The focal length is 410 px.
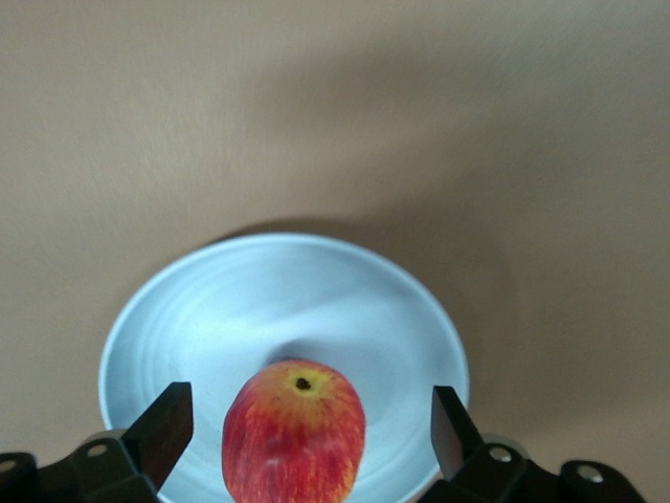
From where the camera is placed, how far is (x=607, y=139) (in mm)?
208

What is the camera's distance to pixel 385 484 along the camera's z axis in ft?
0.833

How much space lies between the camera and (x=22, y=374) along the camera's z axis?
0.239 metres

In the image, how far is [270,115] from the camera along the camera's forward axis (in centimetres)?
19.7

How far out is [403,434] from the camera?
0.813 feet

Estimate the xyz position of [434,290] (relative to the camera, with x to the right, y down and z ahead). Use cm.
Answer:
(5.5, 2.0, 23.1)

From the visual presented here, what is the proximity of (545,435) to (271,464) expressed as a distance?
19.4cm

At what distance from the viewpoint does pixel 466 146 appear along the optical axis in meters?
0.206

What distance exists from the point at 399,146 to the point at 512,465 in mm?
150

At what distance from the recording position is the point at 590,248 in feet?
0.746

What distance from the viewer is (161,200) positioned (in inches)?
8.20

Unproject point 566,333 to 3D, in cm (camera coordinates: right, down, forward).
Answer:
(13.9, 4.7, 24.5)

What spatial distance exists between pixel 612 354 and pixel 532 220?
0.355 ft

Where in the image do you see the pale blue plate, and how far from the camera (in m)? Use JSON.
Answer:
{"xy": [251, 304], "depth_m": 0.220}

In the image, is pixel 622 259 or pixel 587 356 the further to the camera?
pixel 587 356

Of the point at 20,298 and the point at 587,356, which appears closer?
the point at 20,298

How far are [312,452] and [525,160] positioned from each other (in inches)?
6.96
